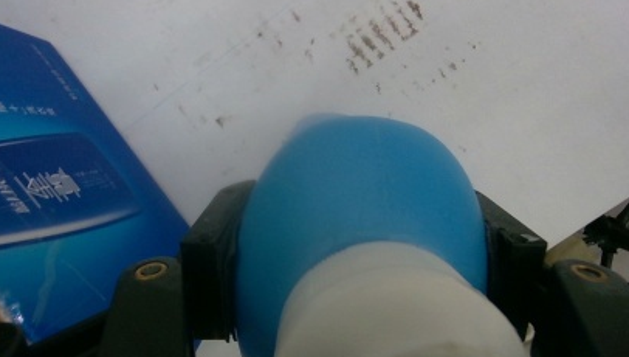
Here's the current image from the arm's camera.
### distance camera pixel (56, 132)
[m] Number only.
0.207

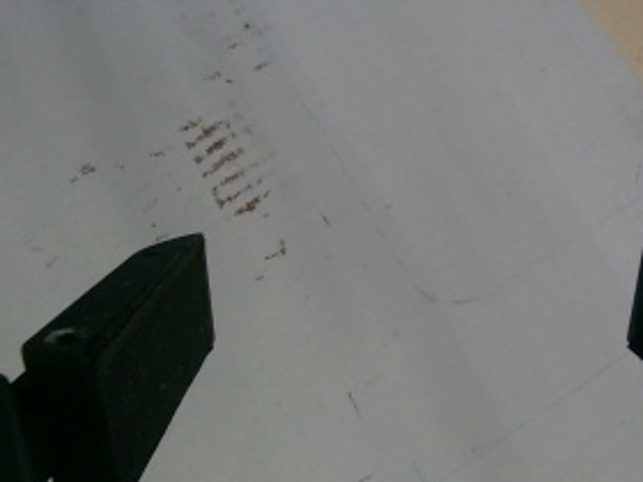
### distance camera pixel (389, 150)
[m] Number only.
0.312

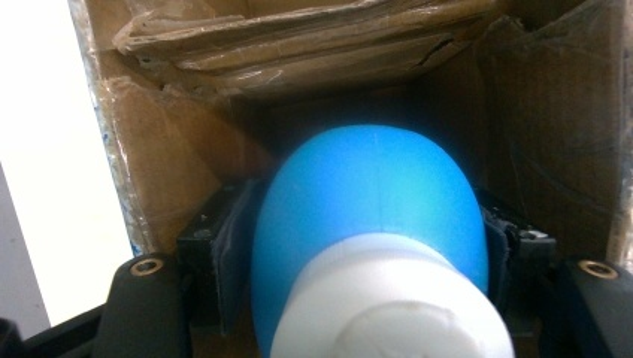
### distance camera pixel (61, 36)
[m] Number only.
0.238

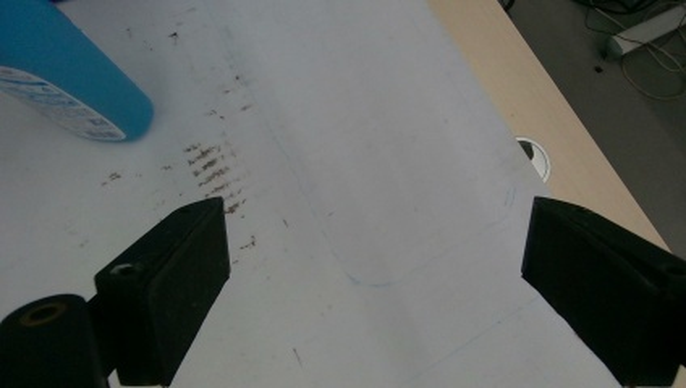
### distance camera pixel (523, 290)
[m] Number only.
0.304

